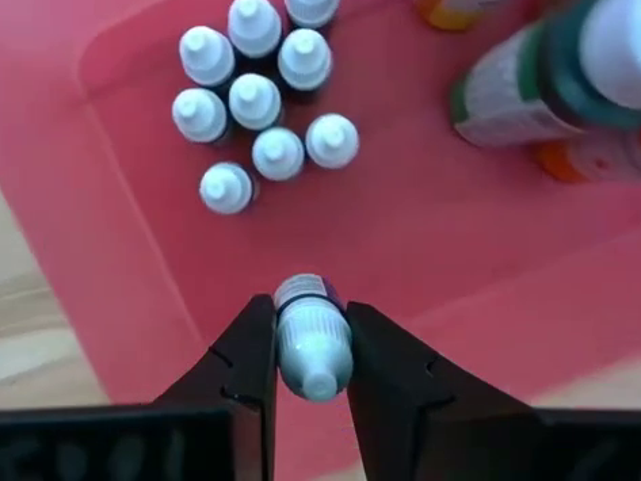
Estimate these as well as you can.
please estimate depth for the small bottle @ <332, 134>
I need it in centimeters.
Approximately 15 cm.
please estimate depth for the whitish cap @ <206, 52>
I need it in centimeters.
Approximately 15 cm.
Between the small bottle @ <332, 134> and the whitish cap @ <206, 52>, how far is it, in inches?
2 in
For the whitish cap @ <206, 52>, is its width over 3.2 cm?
Nope.
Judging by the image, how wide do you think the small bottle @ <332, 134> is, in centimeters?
Probably around 2 cm.
